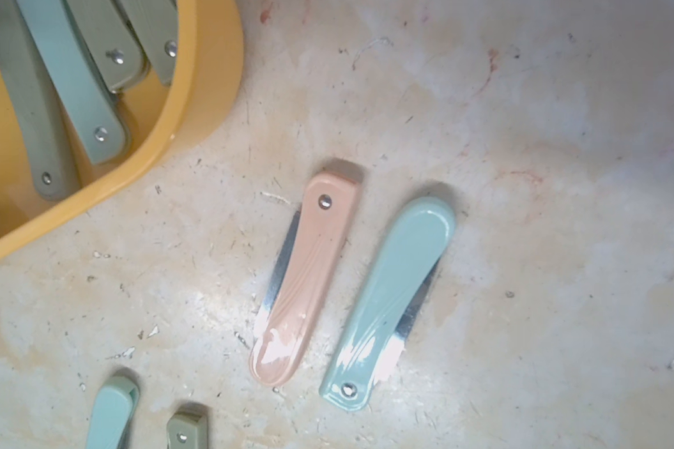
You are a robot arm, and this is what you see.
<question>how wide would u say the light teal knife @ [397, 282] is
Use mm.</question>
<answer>roughly 25 millimetres</answer>
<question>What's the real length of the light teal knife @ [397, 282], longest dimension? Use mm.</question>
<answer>roughly 98 millimetres</answer>
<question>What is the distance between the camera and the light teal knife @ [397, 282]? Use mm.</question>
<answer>roughly 175 millimetres</answer>
